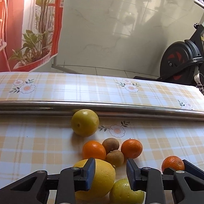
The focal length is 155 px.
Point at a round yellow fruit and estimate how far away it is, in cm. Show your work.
Location: (85, 122)
Edge pixels: (71, 123), (99, 123)
Span in pixels = 99 − 71 = 28 px
True span ≈ 4.7 cm
Depth = focal length × true span / span in pixels = 155 × 4.7 / 28 = 26.0 cm
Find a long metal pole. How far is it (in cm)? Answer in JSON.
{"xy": [30, 107], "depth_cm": 25.3}
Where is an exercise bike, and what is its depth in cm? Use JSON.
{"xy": [185, 62], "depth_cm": 101.5}
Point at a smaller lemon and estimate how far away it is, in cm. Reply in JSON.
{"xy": [123, 193], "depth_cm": 18.0}
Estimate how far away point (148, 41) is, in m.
1.275
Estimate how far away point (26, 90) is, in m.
0.310
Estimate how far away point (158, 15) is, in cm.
107.5
